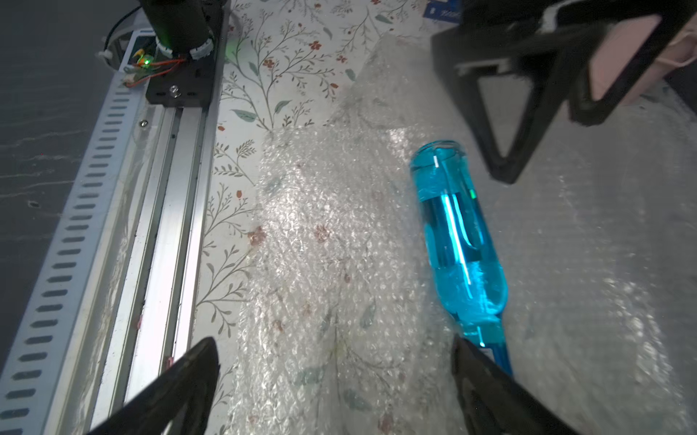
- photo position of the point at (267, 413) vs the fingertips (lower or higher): lower
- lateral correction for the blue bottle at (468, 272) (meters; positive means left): -0.098
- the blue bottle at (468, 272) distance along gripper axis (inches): 3.4
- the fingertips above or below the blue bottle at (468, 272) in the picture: below
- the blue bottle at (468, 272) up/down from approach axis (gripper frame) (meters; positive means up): -0.033
